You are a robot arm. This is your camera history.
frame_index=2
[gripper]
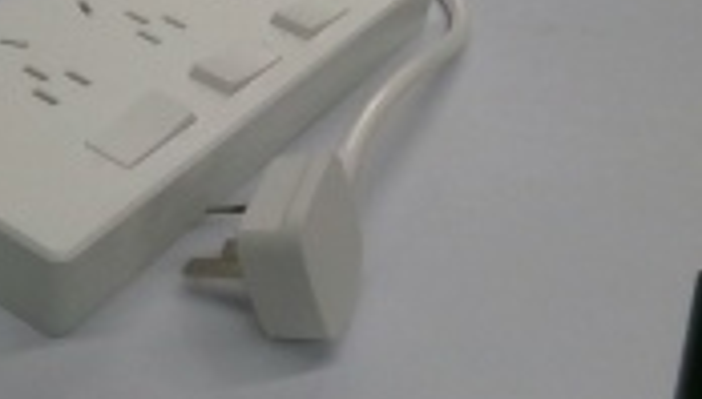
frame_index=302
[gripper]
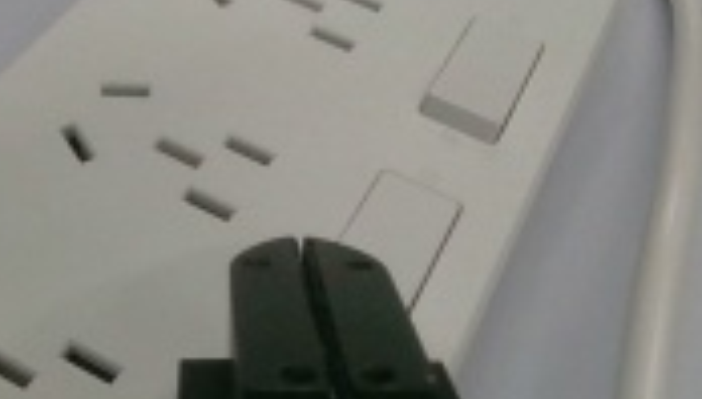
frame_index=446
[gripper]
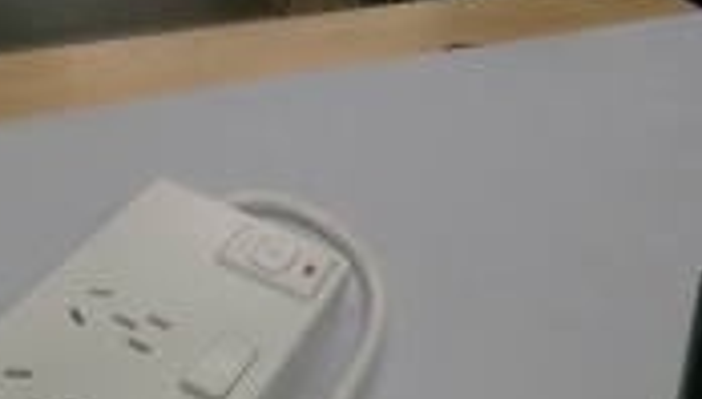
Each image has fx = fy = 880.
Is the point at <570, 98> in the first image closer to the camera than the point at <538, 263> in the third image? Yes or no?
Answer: Yes.
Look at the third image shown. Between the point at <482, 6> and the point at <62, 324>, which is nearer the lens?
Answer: The point at <62, 324>.
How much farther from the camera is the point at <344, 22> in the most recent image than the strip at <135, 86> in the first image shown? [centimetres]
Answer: 35.8 cm.
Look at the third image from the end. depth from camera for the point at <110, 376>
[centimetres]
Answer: Roughly 18.6 cm.
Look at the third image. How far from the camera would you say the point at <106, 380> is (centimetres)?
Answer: Roughly 25.4 cm.
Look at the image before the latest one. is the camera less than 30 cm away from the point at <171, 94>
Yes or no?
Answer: Yes.
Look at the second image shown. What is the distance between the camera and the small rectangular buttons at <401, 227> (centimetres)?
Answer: Roughly 13.4 cm.
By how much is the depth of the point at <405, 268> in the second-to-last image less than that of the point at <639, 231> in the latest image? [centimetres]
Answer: 29.9 cm.
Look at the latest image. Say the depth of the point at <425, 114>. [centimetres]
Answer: Roughly 47.4 cm.
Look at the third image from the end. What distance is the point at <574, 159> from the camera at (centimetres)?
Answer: Roughly 30.5 cm.
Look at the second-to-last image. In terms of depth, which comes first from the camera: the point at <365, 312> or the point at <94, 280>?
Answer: The point at <365, 312>.
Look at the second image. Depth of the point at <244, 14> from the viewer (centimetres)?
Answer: Roughly 15.9 cm.
